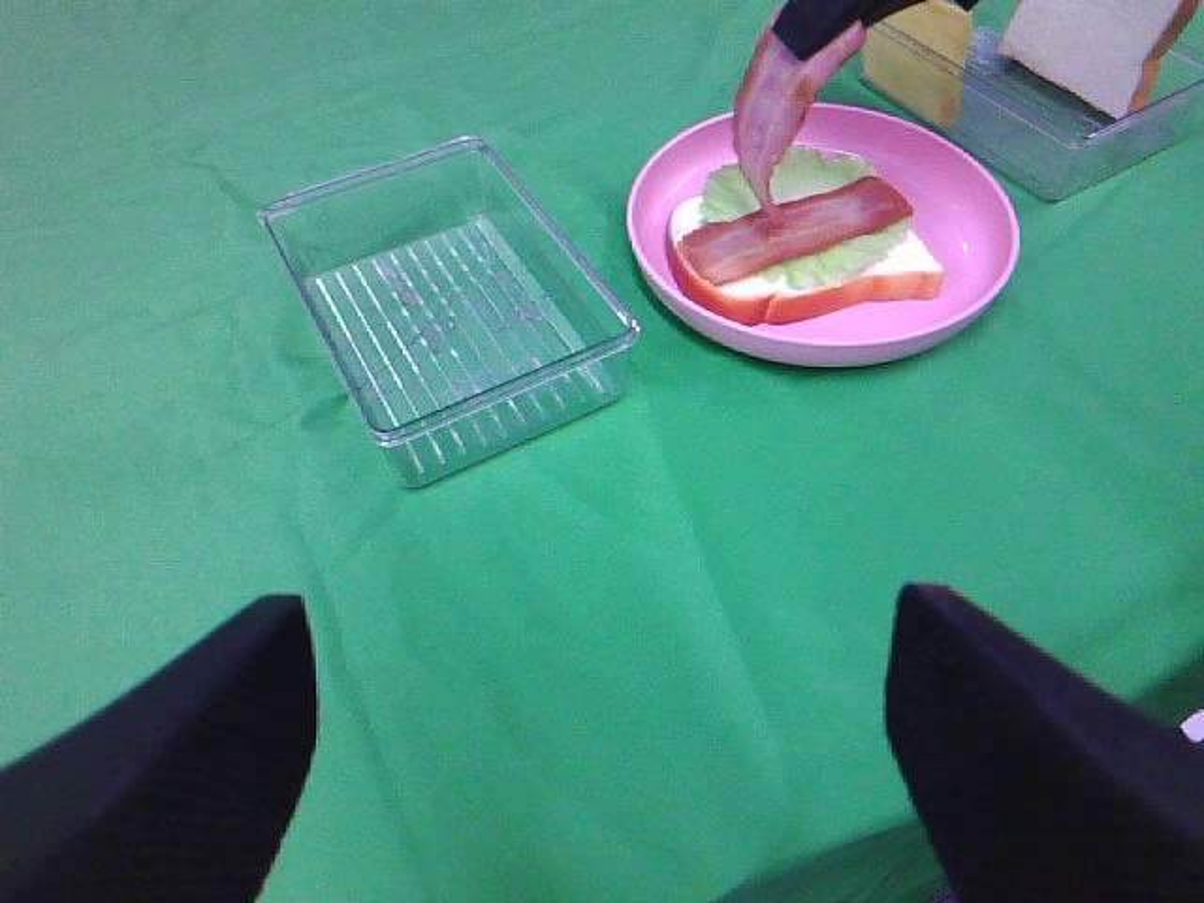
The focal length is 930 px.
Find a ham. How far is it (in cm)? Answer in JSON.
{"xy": [725, 253], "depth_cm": 49.6}
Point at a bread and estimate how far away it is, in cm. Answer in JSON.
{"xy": [1101, 47], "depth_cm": 59.4}
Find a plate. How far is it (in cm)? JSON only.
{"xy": [967, 224], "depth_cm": 52.9}
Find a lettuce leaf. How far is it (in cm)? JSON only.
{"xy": [804, 174], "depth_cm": 54.1}
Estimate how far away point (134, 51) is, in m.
0.717
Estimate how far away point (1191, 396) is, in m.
0.460
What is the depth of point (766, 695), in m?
0.368
